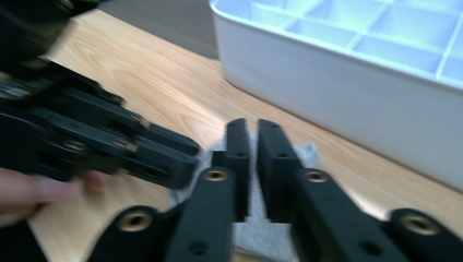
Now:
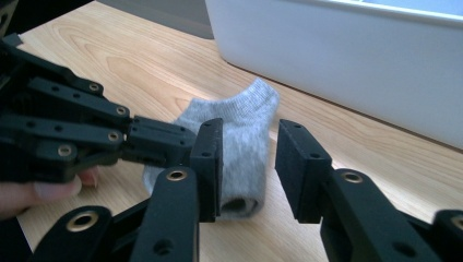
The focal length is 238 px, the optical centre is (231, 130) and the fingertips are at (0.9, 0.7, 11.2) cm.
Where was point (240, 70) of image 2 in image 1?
[242, 92]
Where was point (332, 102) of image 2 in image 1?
[325, 128]
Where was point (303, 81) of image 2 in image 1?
[301, 108]
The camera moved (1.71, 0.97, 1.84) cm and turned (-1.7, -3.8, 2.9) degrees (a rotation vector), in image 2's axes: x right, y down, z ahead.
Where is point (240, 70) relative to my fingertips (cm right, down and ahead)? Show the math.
In image 1: (242, 92)
Lens distortion: small
Corrected for the turn = (242, 92) rotated by (1.7, 3.8, -2.9) degrees = (256, 84)
Disparity in x = 256 - 240 = 16 px
Pixels from centre = 256 - 231 = 25 px
Depth = (focal length * move right - pixels from centre * move ahead) / disparity = (238 * 1.71 - 25 * 1.84) / 16 = (406.98 - 46) / 16 = 360.98 / 16 = 22.6 cm
Right of the camera = (x - centre x) * depth / focal length = (240 - 231) * 22.6 / 238 = 0.9 cm
Down from the camera = (y - centre y) * depth / focal length = (70 - 130) * 22.6 / 238 = -5.7 cm
Offset = (right, down, depth) - fingertips = (0.9, -5.7, 22.6) - (0.9, 0.7, 11.2) = (0.0, -6.4, 11.4) cm
Between the fingers? no
